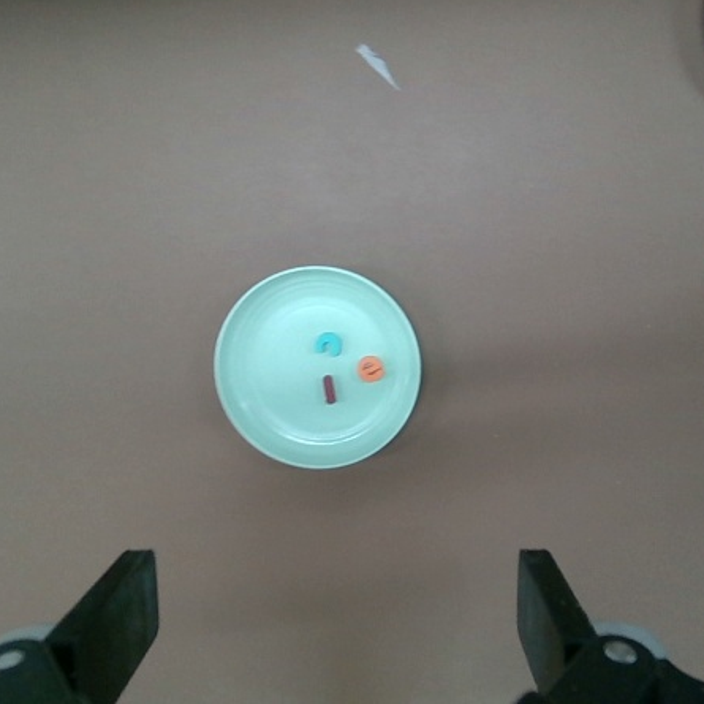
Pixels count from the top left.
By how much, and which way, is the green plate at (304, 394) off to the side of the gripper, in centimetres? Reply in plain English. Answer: Compared with the fingertips, the green plate at (304, 394) sits off to the side by 6.3 cm to the left.
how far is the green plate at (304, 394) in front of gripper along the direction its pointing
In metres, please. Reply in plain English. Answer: The remaining forward travel before the fingers are even with the green plate at (304, 394) is 0.442 m.
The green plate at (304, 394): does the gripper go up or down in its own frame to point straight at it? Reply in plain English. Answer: In the end effector's frame, the vertical direction toward the green plate at (304, 394) is down.
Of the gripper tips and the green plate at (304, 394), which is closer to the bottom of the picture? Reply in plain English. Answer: The gripper tips are closer to the bottom edge than the green plate at (304, 394).
